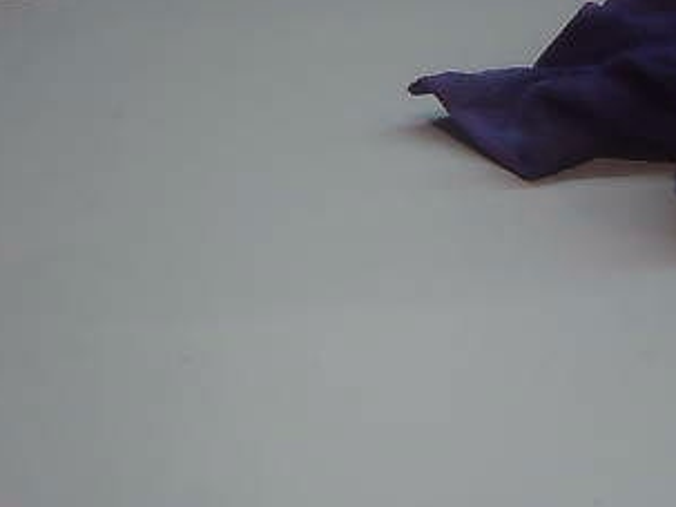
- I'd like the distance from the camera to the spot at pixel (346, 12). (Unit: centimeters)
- 55.2 centimeters.
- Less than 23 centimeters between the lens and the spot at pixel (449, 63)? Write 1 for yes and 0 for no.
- 0
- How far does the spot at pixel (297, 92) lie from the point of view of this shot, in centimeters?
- 47.6 centimeters.
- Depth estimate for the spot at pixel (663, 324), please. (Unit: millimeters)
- 317 millimeters.
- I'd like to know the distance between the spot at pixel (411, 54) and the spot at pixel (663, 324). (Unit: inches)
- 9.1 inches.
